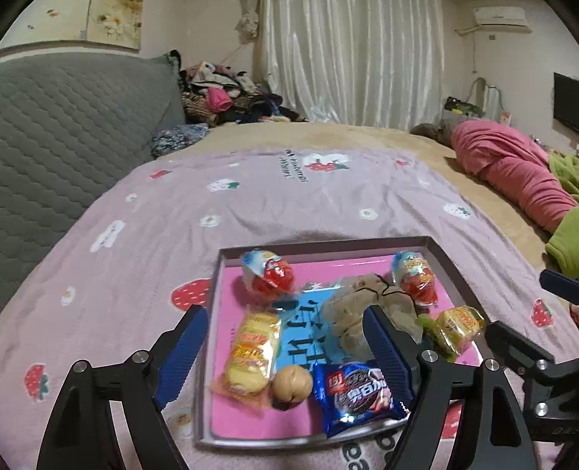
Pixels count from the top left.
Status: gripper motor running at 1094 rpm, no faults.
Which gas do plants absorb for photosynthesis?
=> Carbon dioxide
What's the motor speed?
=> 1094 rpm
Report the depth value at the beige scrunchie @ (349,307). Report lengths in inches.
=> 8
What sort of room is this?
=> A bedroom
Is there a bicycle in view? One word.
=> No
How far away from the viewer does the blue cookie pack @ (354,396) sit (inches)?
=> 6
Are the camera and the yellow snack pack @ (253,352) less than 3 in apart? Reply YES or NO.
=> NO
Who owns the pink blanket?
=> Can't tell from the photo
